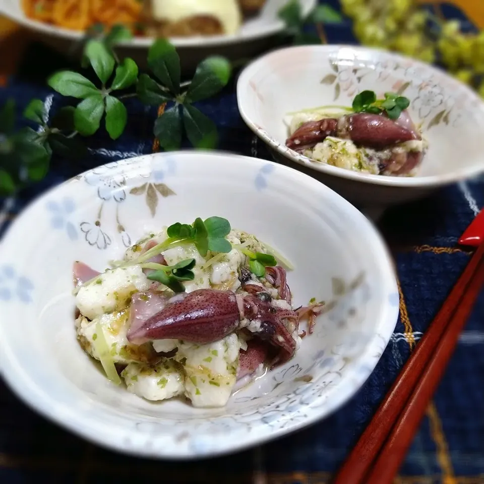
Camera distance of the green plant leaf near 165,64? approximately 29.6cm
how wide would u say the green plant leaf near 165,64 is approximately 1.4cm
